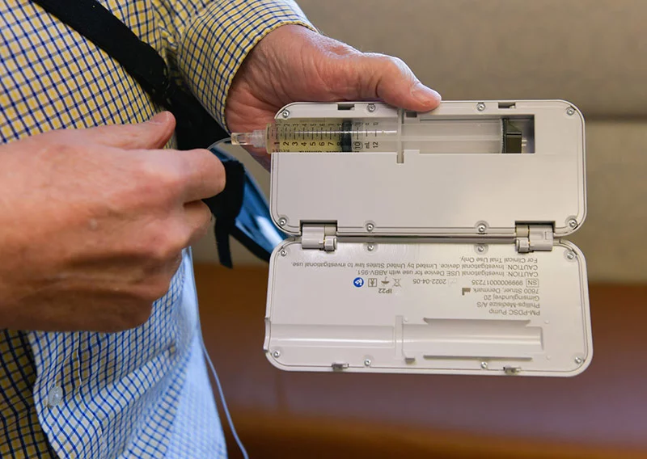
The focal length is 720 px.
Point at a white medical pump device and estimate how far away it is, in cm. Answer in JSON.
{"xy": [429, 238], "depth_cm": 40.8}
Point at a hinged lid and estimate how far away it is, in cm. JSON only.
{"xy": [437, 170], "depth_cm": 40.2}
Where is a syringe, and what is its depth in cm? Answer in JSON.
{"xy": [391, 136], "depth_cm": 41.5}
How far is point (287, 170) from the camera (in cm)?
41.0
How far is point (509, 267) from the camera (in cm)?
40.2
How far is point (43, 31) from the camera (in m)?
0.368
